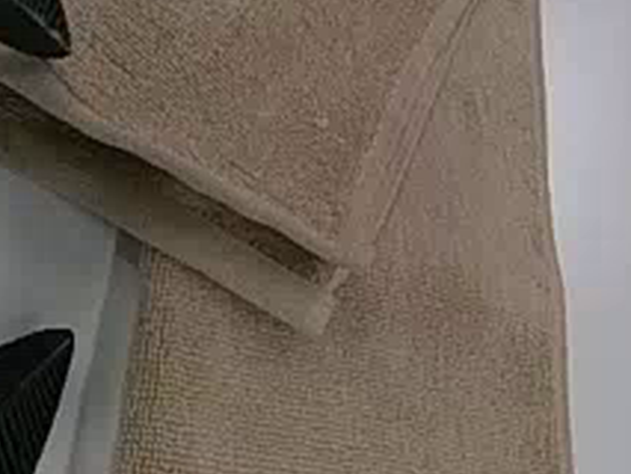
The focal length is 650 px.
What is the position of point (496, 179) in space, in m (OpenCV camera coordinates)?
(0.077, -0.025, 0.275)

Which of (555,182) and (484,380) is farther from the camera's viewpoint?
(555,182)

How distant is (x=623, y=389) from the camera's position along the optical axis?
27.7cm

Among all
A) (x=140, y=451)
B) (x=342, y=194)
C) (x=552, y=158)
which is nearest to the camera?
(x=140, y=451)

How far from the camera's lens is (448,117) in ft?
0.89

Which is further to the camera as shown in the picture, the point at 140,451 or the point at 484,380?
the point at 484,380

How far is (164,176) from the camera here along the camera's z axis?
0.21 m

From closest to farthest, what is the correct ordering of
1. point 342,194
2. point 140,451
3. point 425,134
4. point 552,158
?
point 140,451
point 342,194
point 425,134
point 552,158

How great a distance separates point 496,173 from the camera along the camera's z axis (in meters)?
0.28

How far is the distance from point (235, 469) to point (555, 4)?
11.34 inches

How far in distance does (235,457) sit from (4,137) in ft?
0.40

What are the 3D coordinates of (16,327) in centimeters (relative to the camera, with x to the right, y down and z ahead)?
(-8.7, 2.6, 18.9)

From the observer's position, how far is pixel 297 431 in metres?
0.21

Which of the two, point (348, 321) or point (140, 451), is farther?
point (348, 321)

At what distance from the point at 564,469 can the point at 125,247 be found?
178 millimetres

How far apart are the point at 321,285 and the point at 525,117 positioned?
0.479 ft

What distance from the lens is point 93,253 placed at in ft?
0.67

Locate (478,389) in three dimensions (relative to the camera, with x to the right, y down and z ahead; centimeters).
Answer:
(5.9, 5.5, 23.9)

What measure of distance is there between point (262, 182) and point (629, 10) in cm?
28.3

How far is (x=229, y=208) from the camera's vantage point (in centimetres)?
20.5

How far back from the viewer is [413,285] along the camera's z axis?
24.0cm

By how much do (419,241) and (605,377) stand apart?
10.5cm

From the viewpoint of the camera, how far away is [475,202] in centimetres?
26.5
